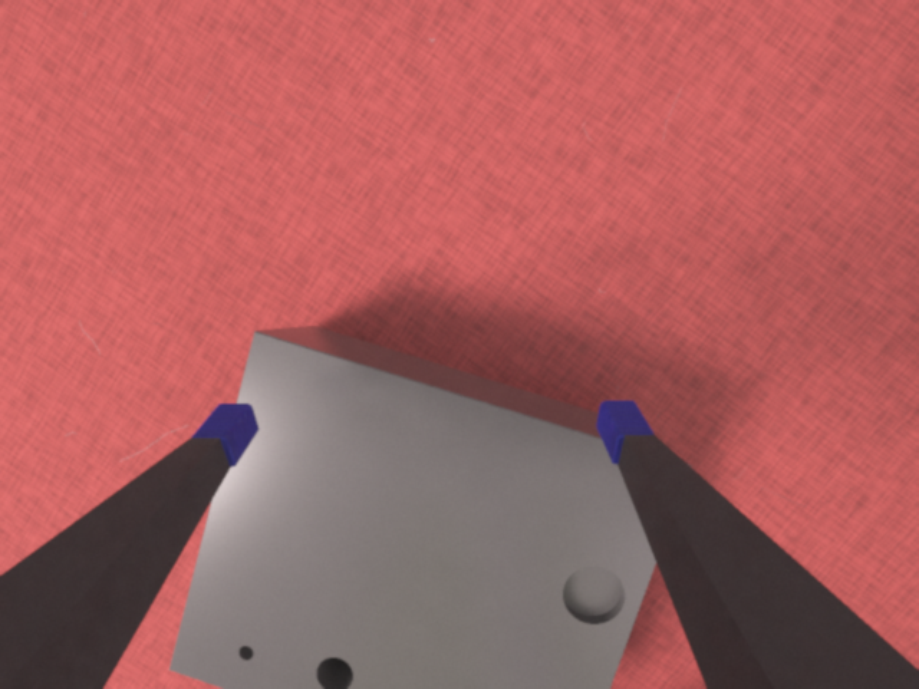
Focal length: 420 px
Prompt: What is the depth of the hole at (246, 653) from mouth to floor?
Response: about 0.3 cm

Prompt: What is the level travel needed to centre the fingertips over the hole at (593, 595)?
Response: about 8.9 cm

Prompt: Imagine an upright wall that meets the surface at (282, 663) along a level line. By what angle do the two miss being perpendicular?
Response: about 0 deg

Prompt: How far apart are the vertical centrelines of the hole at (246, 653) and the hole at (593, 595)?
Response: about 13.0 cm

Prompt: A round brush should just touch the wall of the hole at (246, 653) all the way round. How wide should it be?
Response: about 0.6 cm

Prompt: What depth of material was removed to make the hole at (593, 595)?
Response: about 0.4 cm

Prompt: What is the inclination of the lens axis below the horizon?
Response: about 84 deg

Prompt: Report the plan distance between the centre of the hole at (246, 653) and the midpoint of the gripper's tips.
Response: about 12.3 cm

